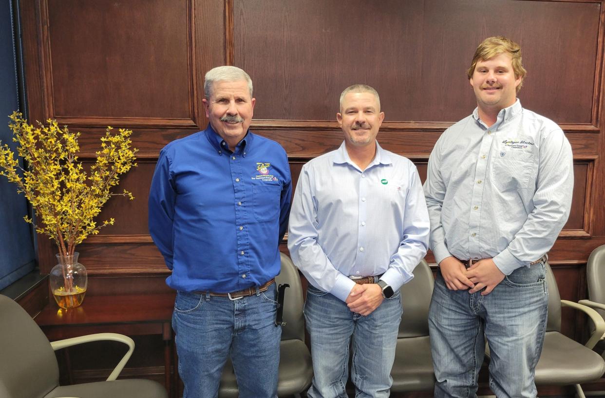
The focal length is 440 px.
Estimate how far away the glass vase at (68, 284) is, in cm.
223.8
